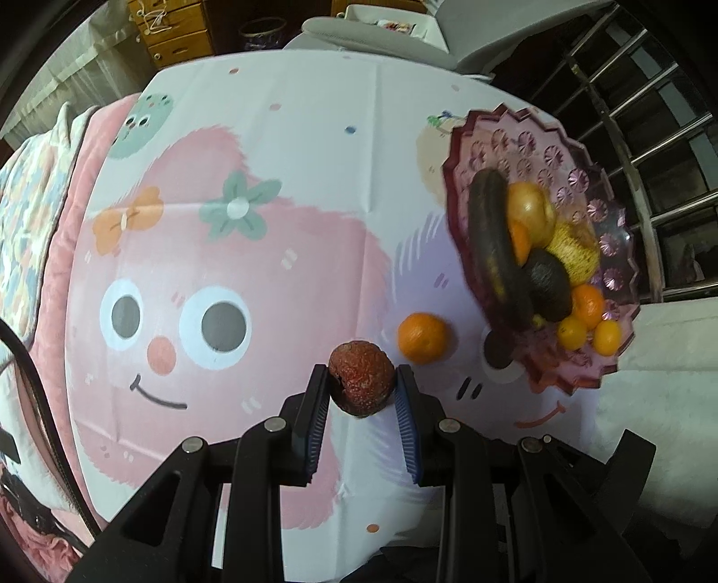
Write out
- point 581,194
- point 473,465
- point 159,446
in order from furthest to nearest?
1. point 581,194
2. point 159,446
3. point 473,465

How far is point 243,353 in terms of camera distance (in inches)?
8.15

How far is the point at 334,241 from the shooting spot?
22.5cm

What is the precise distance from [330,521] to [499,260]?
0.847 ft

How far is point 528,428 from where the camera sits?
0.229m

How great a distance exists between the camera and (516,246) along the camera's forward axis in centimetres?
17.2

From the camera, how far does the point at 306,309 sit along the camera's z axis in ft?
0.711

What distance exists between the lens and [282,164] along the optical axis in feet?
0.746

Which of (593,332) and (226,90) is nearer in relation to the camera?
(593,332)

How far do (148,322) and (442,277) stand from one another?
0.268m

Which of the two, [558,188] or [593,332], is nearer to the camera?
[593,332]

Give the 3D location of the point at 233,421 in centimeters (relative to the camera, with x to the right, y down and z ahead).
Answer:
(-10.3, 9.7, 20.0)

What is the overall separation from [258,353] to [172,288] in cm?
9.9

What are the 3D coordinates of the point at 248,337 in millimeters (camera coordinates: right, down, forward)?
(-87, 27, 209)

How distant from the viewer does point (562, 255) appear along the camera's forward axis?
0.662ft

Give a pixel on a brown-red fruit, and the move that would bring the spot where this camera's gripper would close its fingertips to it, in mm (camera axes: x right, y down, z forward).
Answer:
(361,385), offset (2, -4, -28)

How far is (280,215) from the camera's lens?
8.74 inches

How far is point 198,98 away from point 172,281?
0.235m
